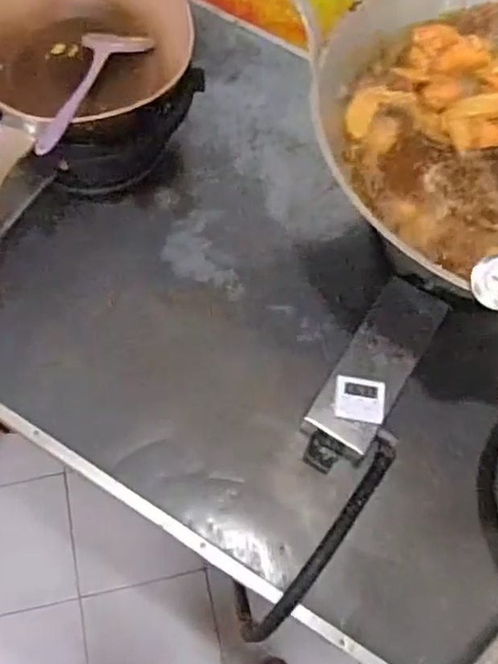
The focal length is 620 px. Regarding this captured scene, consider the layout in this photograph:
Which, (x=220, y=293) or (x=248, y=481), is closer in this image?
(x=248, y=481)

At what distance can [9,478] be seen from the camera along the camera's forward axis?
1.45 meters

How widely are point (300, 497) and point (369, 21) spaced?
0.59m

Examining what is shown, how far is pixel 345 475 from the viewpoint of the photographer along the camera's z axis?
0.79 metres

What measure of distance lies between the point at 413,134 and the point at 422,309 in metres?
0.23

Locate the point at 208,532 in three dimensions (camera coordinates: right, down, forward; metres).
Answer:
(-0.050, 0.245, 0.750)

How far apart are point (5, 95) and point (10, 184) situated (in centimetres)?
14.6

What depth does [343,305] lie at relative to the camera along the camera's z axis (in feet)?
2.87

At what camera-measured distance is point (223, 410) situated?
0.84 m

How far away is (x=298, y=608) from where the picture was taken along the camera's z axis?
2.339ft

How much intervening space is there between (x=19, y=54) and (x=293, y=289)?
1.623ft

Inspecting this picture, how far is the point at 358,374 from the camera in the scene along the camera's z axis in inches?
30.44

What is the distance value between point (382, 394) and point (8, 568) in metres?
1.17

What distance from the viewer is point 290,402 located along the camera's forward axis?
0.85 meters

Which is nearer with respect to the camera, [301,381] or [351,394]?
[351,394]

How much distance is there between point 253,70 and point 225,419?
612 mm

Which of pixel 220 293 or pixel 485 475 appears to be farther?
pixel 220 293

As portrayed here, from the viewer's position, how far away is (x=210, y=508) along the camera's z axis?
76.8 centimetres

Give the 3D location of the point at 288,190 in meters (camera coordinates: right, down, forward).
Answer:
(0.059, -0.221, 0.993)

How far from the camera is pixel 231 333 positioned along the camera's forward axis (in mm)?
875

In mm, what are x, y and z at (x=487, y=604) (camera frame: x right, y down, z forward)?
(276, 319, 735)
